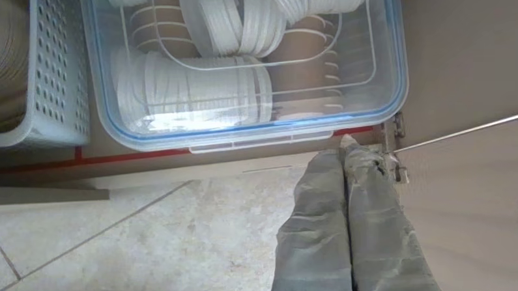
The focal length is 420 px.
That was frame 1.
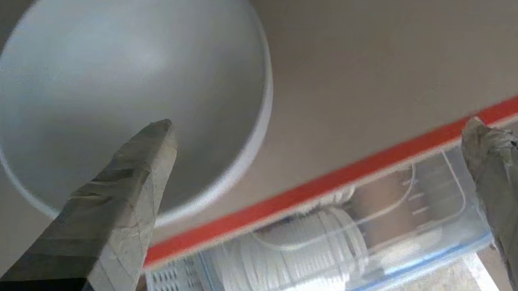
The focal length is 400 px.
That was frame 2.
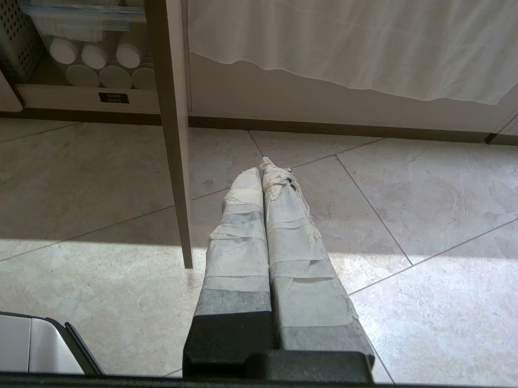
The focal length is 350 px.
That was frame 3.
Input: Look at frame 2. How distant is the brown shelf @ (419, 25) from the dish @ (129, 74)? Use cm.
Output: approx 15.3 centimeters
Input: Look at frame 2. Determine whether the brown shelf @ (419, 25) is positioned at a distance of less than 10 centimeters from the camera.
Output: No
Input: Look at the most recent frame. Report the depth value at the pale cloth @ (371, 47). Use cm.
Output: 74.4 centimeters, roughly.
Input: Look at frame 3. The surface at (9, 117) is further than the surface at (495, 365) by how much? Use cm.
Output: Around 16.9 centimeters deeper.
